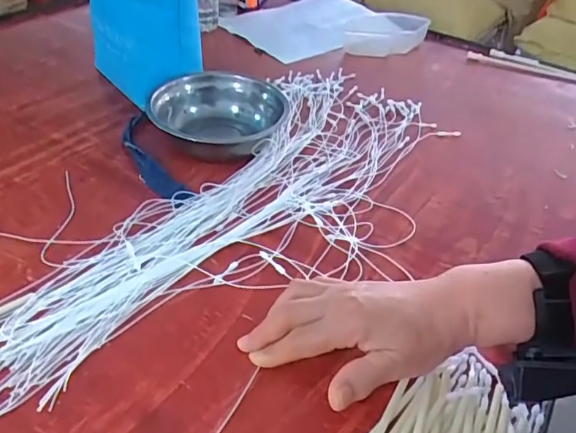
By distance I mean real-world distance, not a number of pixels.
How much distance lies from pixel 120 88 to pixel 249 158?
0.25m

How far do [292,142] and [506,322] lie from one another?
34.3 cm

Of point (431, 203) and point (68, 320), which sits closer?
point (68, 320)

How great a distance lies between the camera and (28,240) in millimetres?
470

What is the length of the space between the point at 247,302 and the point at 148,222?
142 millimetres

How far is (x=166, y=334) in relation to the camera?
40.6cm

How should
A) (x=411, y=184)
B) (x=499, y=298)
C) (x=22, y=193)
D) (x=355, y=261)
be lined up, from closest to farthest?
(x=499, y=298) < (x=355, y=261) < (x=22, y=193) < (x=411, y=184)

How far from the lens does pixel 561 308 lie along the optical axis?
34.0 centimetres

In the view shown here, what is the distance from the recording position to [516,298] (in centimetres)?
34.7

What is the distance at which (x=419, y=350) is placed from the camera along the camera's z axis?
0.34 m

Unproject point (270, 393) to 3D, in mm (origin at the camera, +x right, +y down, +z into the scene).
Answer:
(-13, 129, 372)

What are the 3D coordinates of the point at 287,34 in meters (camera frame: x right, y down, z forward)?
(-0.001, -0.335, 0.935)

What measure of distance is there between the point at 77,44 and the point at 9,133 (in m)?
0.25

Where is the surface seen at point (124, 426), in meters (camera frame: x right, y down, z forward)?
(-0.110, 0.142, 0.343)

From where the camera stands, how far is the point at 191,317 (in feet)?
1.37

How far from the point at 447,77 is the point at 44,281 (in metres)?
0.66

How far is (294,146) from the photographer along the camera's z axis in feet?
2.01

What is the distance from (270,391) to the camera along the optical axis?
14.67 inches

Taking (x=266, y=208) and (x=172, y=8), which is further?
(x=172, y=8)

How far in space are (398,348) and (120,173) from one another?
1.187ft

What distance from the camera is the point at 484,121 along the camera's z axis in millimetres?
713

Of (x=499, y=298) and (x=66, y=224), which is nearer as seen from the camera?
(x=499, y=298)

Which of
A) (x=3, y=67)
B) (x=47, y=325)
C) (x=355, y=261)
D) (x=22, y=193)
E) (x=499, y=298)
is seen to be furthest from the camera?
(x=3, y=67)
